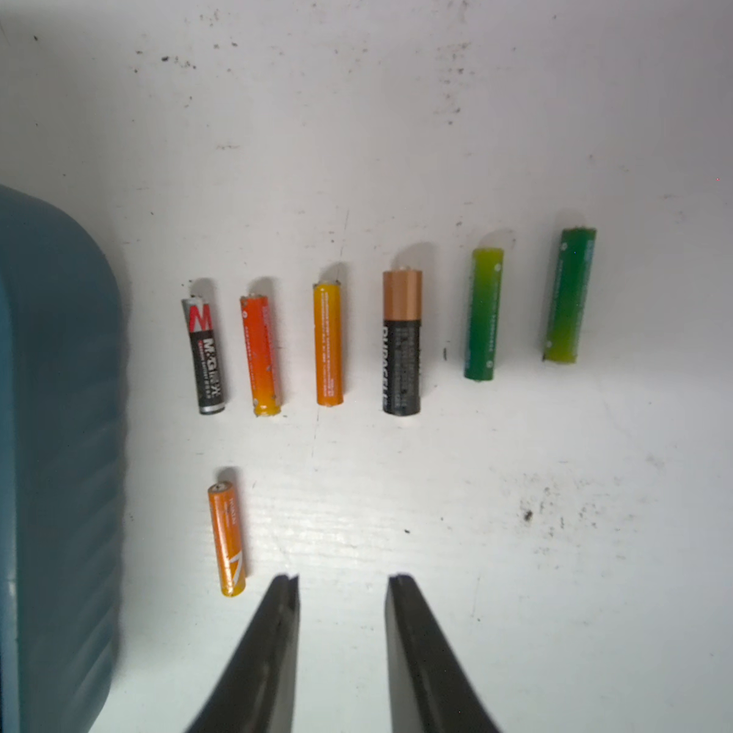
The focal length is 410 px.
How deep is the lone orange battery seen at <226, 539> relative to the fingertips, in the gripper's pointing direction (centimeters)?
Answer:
5.6 centimetres
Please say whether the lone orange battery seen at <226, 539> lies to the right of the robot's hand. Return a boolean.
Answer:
False
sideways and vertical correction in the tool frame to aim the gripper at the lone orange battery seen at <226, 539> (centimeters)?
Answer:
Left 4.3 centimetres, down 4.4 centimetres
